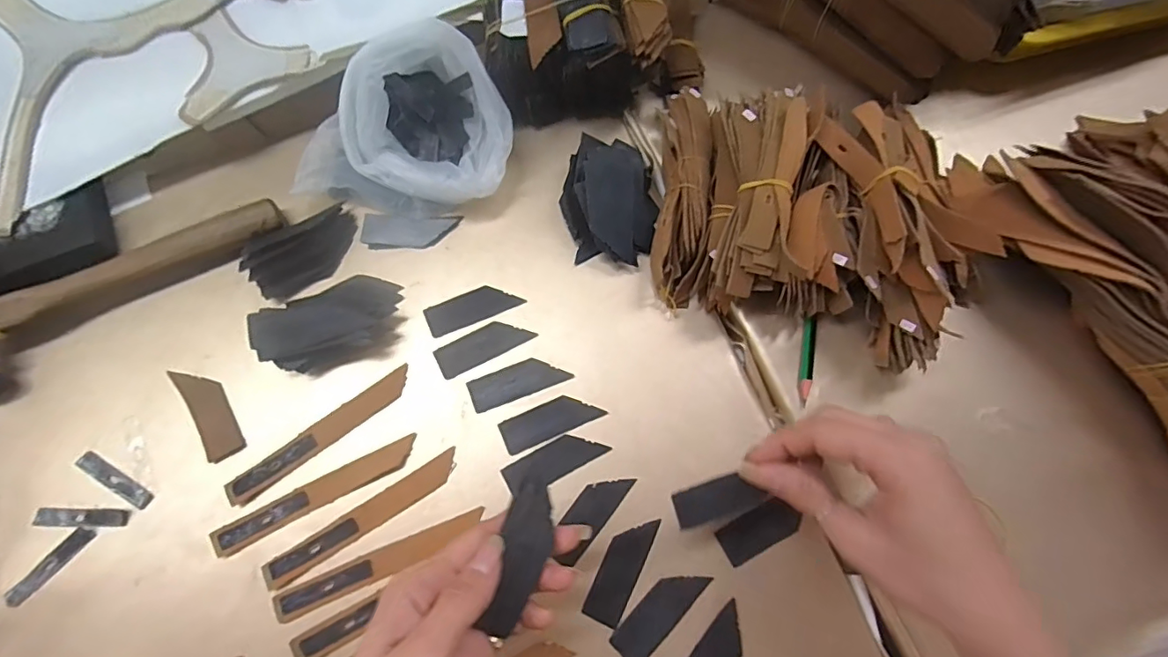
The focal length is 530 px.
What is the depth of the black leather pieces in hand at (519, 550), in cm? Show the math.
Edges: (544, 479), (498, 641)
Real size ≈ 8.4 cm
Size in the image = sqrt((544 - 498)^2 + (641 - 479)^2) = 168 px
Distance = focal length * real size / size in the image = 530 * 8.4 / 168 = 26.5 cm
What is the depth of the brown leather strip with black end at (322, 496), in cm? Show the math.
Edges: (213, 547), (412, 446)
Real size ≈ 13.6 cm
Size in the image = sqrt((412 - 213)^2 + (547 - 446)^2) = 223 px
Distance = focal length * real size / size in the image = 530 * 13.6 / 223 = 32.3 cm
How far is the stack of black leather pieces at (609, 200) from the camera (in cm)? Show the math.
Edges: (582, 133), (581, 263)
Real size ≈ 9.1 cm
Size in the image = sqrt((582 - 581)^2 + (263 - 133)^2) = 130 px
Distance = focal length * real size / size in the image = 530 * 9.1 / 130 = 37.1 cm
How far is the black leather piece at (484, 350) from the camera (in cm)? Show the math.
Edges: (444, 377), (536, 333)
Real size ≈ 6.8 cm
Size in the image = sqrt((536 - 444)^2 + (377 - 333)^2) = 102 px
Distance = focal length * real size / size in the image = 530 * 6.8 / 102 = 35.3 cm
